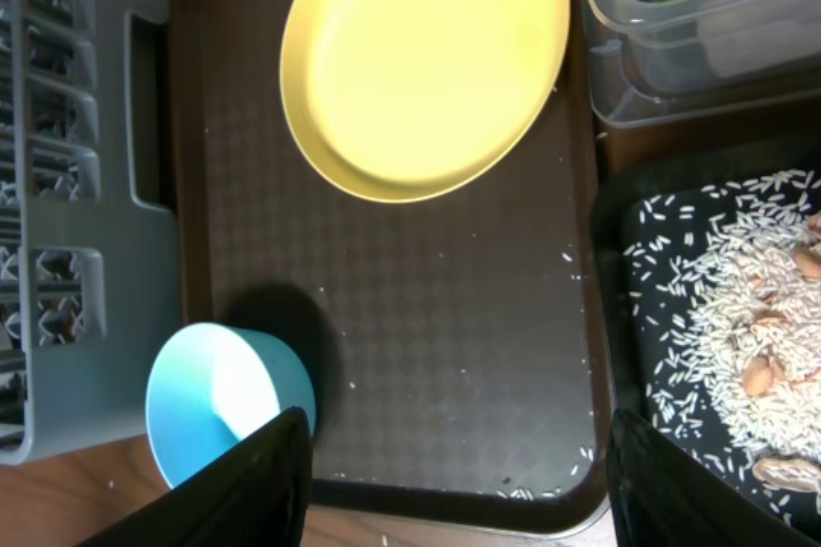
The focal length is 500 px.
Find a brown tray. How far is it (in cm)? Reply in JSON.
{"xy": [432, 306], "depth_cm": 29.3}
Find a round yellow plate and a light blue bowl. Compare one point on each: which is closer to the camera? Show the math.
Round yellow plate: pixel (418, 76), depth ~ 29.7 cm
Light blue bowl: pixel (212, 350), depth ~ 34.1 cm
Compare the depths: 29.7 < 34.1
Closer: round yellow plate
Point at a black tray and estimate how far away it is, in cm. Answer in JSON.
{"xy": [820, 152], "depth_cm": 21.6}
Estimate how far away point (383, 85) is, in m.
0.307
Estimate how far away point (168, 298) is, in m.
0.375
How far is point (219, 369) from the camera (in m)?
0.353
